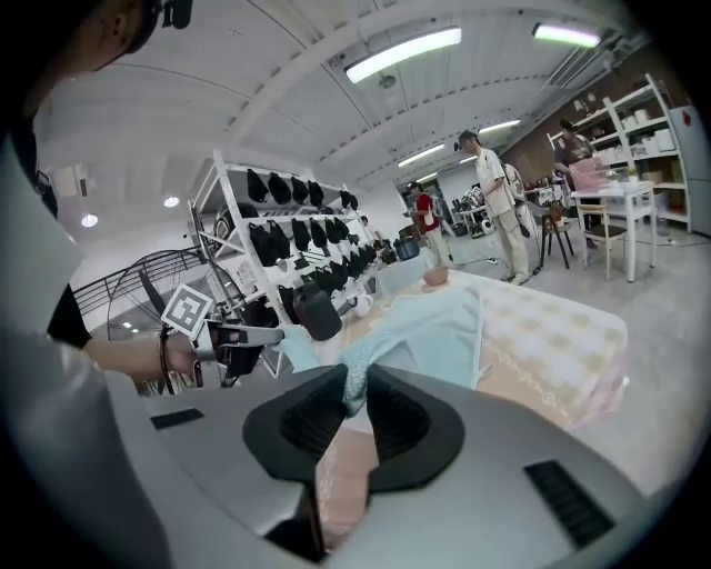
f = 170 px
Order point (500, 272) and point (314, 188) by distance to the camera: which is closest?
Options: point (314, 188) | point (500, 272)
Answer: point (314, 188)
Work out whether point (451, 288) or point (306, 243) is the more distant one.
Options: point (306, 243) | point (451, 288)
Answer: point (306, 243)
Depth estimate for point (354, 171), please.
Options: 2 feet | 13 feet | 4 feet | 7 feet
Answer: 13 feet
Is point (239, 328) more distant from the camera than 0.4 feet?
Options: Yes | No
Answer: Yes
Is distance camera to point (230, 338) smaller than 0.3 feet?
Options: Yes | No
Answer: No
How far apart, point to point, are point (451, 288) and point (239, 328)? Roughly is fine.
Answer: 2 feet
